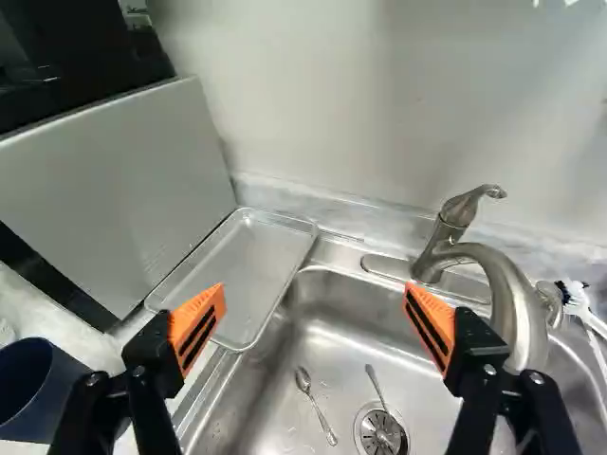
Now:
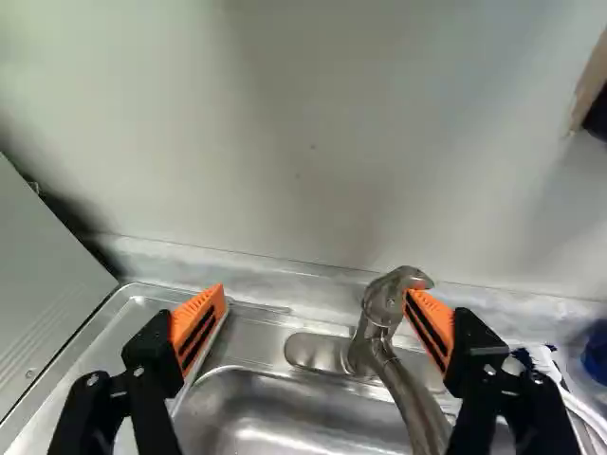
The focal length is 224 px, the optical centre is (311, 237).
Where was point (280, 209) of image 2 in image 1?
[378, 151]
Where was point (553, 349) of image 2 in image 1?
[586, 285]
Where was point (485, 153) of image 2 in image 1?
[546, 110]
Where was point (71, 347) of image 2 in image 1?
[210, 239]
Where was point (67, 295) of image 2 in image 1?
[215, 201]
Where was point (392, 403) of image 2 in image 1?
hidden
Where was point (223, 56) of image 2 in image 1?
[375, 34]
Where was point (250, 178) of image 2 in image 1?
[363, 124]
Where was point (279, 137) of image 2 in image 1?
[395, 93]
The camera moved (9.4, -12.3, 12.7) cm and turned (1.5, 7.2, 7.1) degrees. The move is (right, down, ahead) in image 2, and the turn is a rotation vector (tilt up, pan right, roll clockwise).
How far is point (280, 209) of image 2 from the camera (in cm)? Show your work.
Same point in image 1: (378, 151)
Lens distortion: small
Without the rotation = (378, 151) rotated by (-1.5, -7.2, -7.1) degrees = (338, 154)
Disparity in x = 338 - 280 = 58 px
Pixels from centre = 338 - 311 = 27 px
Depth = (focal length * move right - pixels from centre * move ahead) / disparity = (224 * 9.4 - 27 * 12.7) / 58 = (2105.6 - 342.9) / 58 = 1762.7 / 58 = 30.4 cm
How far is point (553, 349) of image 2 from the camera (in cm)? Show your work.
Same point in image 1: (586, 285)
Lens distortion: too large to triangulate
Estimated depth ~ 30.9 cm
